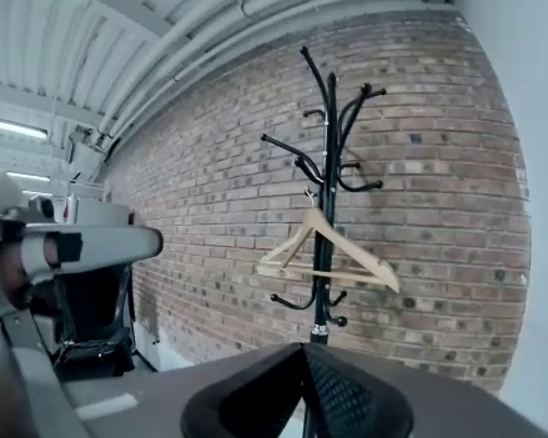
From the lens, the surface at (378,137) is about 60.6 cm away.
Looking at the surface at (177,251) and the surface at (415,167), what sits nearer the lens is the surface at (415,167).
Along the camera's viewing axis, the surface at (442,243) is 44.2 cm out.
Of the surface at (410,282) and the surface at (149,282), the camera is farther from the surface at (149,282).
